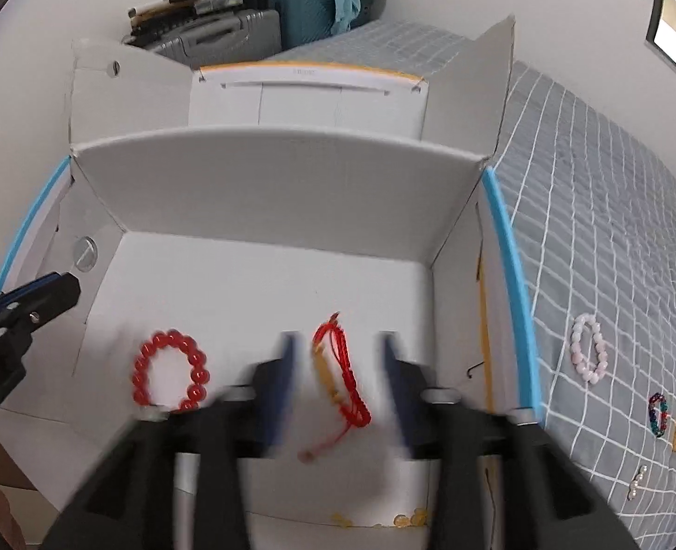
What's the range from the camera to the spot at pixel (362,421)?
Answer:
18.4 cm.
Please determine how far apart the spot at pixel (362,421) and the spot at pixel (405,222) are.
Answer:
14.8 cm.
Which has the larger distance to the camera, the spot at pixel (405,222) or the spot at pixel (323,433)?
Answer:
The spot at pixel (405,222).
What is the depth value of the spot at pixel (297,435)?
Answer:
17.6 cm.
